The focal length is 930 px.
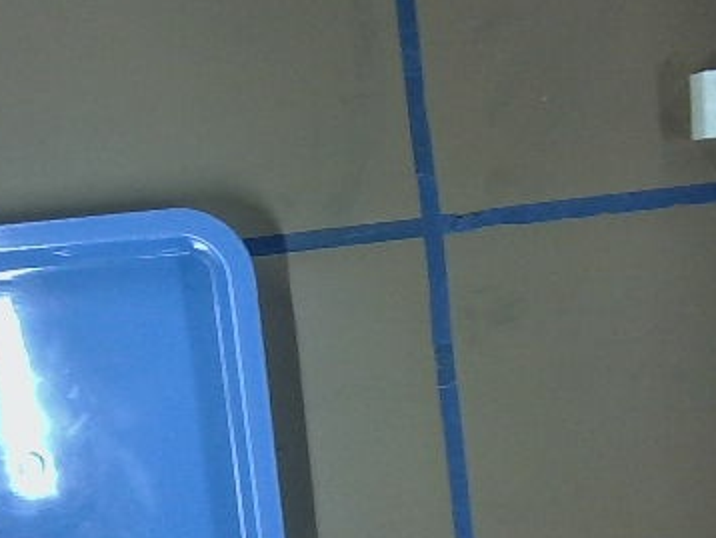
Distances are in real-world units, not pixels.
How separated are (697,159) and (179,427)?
0.300 meters

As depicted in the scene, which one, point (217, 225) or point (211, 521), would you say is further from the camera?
point (211, 521)

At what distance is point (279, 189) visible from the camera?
48.2cm

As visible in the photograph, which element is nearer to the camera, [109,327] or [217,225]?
[217,225]

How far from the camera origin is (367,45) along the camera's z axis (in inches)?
18.64

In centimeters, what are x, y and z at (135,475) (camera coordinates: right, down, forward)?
(-12.2, 11.2, 49.7)

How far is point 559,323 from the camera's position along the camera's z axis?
1.600ft

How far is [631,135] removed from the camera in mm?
478

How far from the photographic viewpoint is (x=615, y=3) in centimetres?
47.1

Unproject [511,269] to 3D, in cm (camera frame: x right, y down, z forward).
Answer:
(7.8, 0.0, 48.5)

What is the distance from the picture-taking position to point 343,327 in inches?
19.22

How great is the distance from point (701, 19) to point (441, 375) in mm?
217

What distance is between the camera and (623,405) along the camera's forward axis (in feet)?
1.614

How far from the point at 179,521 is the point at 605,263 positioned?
265mm

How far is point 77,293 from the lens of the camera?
487 mm

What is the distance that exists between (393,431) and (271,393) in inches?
2.67

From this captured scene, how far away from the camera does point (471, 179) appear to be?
18.90 inches

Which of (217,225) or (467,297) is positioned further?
(467,297)

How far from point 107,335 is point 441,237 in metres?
0.184

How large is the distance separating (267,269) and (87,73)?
0.137m

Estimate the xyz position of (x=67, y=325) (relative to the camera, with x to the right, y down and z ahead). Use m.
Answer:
(-0.156, 0.030, 0.489)
